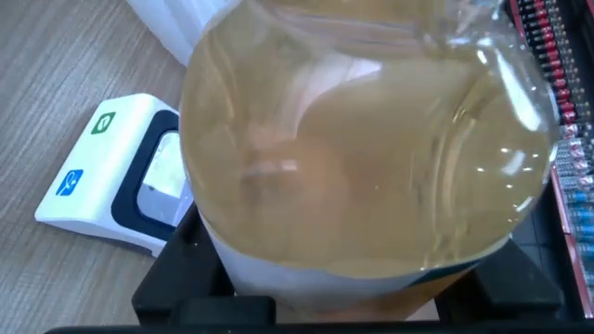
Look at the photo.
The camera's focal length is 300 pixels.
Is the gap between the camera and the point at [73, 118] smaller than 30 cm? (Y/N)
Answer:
Y
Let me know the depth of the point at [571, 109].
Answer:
About 138 cm
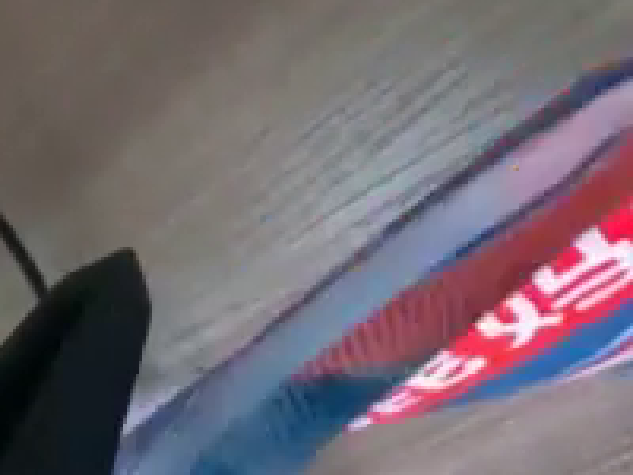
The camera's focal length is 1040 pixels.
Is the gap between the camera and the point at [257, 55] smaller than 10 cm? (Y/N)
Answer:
N
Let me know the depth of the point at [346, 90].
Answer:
About 29 cm
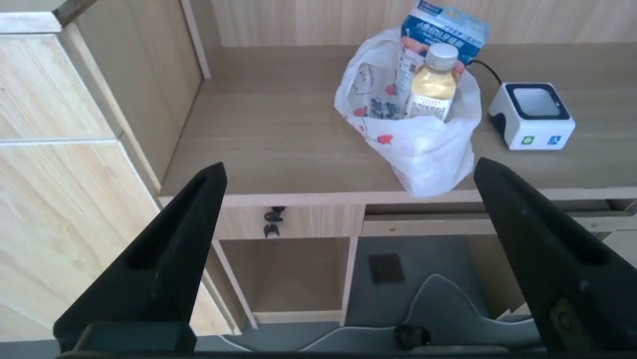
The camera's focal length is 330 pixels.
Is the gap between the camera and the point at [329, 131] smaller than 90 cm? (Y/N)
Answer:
Y
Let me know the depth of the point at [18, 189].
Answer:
About 46 cm
